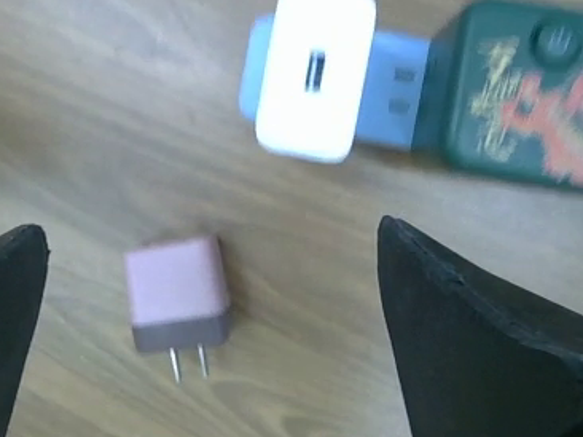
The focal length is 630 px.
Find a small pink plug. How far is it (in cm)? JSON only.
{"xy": [179, 294], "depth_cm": 26.4}
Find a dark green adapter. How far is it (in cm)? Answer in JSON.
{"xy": [540, 94], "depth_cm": 18.8}
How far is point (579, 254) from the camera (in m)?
0.27
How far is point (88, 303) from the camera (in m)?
0.30
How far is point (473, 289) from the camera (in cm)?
9.8
